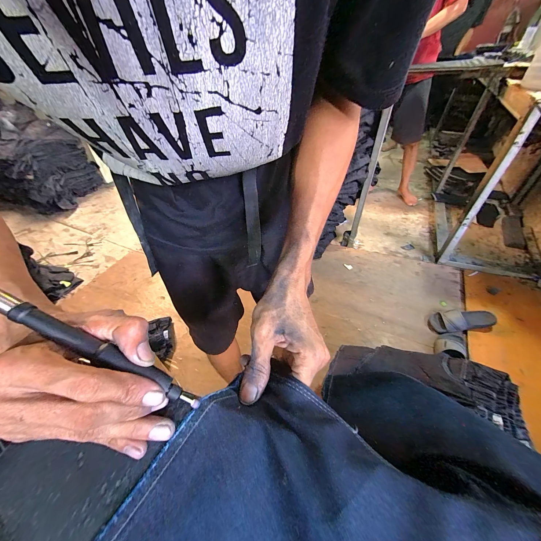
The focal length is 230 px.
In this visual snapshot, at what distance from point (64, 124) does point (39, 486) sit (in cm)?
27.1

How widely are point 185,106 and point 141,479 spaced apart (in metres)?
0.274

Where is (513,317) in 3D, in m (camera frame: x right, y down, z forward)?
(1.298, 0.249, 1.256)

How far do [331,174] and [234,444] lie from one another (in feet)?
0.919

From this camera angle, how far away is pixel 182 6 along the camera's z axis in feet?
0.430

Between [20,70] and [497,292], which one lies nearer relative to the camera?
[20,70]

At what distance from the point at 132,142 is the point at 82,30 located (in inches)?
3.13

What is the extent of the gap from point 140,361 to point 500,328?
5.430ft

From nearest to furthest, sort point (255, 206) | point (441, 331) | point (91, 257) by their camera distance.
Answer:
point (255, 206)
point (441, 331)
point (91, 257)

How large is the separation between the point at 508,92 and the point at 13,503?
220.1 centimetres

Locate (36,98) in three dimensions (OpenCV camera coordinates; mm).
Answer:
(-161, -119, 161)

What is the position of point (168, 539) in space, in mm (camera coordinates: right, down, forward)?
(-63, 166, 145)

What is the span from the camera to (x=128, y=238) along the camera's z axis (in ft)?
6.836

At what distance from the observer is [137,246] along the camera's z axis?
195.5cm

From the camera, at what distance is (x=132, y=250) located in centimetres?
192.2

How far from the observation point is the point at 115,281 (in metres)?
1.705

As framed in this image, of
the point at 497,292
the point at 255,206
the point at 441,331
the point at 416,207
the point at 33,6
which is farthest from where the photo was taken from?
the point at 416,207

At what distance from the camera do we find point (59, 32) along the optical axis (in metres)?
0.132

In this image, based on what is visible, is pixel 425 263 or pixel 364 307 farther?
pixel 425 263

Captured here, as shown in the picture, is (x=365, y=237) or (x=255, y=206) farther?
(x=365, y=237)

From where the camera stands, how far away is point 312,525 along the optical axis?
0.448 feet

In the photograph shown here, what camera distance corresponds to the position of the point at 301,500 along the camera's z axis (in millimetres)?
145

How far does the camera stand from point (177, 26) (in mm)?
138
